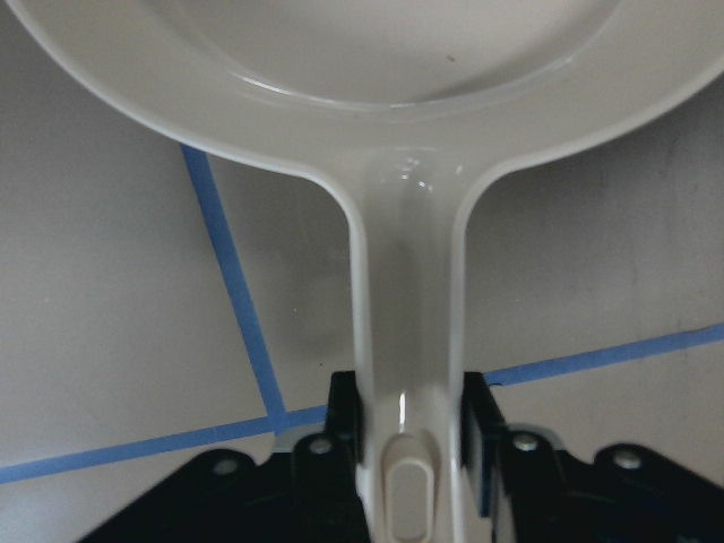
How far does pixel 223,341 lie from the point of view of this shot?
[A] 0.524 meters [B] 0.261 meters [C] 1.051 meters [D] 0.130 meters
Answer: B
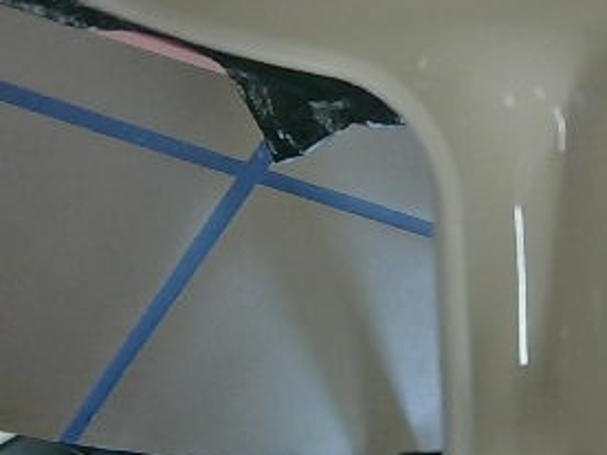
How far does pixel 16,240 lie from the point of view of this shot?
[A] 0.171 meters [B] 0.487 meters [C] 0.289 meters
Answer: B
